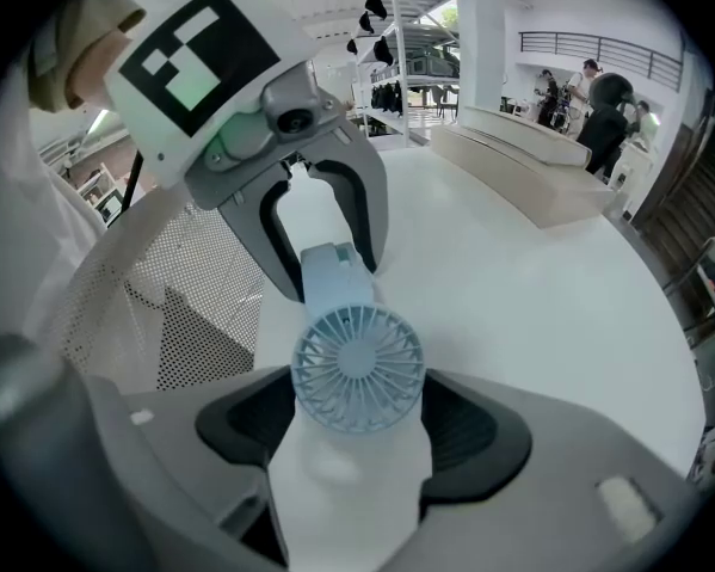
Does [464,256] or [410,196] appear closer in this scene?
[464,256]

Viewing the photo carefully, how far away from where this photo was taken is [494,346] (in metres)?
0.112

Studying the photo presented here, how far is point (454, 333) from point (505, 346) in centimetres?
4.3

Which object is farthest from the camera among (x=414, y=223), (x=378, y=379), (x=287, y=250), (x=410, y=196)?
(x=410, y=196)

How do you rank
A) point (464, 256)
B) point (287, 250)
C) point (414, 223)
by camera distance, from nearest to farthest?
point (287, 250), point (464, 256), point (414, 223)

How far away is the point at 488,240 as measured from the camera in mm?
166

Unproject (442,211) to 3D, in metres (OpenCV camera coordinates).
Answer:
(0.107, -0.093, 0.203)

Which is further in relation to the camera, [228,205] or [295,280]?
[295,280]

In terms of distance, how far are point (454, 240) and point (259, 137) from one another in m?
0.189

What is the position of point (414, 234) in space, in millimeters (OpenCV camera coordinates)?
(64, -57, 189)

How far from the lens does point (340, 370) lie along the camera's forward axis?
0.086 meters

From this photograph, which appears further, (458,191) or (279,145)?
(458,191)

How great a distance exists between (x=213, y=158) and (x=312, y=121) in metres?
0.059

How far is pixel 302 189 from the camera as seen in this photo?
30.4 cm

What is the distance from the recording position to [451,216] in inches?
7.69

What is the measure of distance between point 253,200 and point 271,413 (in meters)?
0.120

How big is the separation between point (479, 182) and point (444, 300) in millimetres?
236

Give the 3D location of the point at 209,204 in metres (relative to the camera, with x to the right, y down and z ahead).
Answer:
(-0.092, -0.050, 0.087)

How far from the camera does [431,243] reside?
17.8 centimetres

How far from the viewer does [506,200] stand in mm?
196

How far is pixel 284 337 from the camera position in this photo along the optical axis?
13.9 centimetres

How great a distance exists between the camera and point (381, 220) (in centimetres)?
12.8

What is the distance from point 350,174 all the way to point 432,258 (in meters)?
0.108
